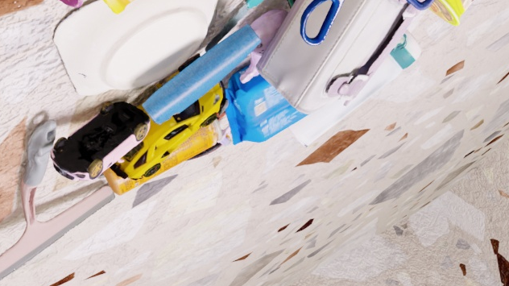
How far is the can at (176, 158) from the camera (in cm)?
89.2
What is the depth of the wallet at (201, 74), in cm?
75.1
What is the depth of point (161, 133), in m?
0.797
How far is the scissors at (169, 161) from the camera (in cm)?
99.1
